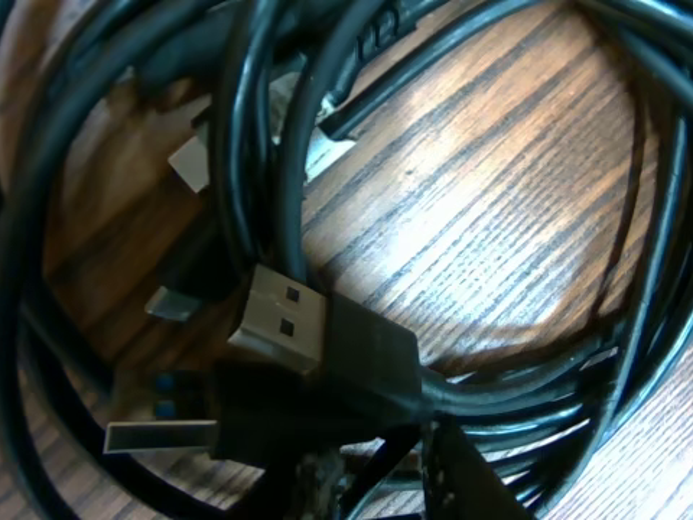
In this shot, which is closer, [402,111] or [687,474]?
[402,111]

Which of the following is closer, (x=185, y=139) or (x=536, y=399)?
(x=185, y=139)

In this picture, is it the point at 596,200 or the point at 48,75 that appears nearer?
the point at 48,75

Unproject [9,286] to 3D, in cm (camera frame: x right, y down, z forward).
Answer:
(-4.7, 0.4, 7.0)

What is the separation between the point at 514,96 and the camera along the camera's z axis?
87 millimetres

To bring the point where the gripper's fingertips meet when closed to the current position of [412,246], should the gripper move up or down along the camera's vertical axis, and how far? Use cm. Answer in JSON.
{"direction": "up", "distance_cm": 3.7}

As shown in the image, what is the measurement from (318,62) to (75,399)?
0.069 metres

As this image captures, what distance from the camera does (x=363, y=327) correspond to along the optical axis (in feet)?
0.230

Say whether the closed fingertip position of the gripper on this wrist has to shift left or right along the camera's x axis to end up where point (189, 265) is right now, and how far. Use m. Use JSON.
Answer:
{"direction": "left", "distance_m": 0.032}

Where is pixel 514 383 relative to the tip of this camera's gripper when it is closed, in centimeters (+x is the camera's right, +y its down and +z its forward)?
(3.0, -0.6, 0.8)

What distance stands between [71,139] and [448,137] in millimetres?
60

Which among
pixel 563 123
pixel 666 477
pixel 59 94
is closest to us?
pixel 59 94

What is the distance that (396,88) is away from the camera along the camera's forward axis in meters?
0.081

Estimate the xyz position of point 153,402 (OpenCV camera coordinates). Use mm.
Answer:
(-26, 19, 66)

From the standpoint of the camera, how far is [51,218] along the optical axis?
0.252 feet

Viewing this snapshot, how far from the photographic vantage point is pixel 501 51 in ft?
0.275

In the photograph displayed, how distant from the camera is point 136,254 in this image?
81 mm

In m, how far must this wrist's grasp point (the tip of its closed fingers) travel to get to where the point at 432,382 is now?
0.013

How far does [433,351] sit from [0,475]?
0.270 ft

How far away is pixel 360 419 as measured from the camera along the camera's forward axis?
67 millimetres

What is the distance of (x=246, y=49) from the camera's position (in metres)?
0.064

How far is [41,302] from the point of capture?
0.246ft

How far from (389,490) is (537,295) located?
5.4 centimetres

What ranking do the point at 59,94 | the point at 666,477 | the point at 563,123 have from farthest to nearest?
the point at 666,477 > the point at 563,123 > the point at 59,94

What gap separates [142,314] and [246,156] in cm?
3.5

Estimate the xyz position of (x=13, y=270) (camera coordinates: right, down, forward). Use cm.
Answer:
(-4.7, 0.2, 7.0)

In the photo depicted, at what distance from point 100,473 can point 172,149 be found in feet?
0.202
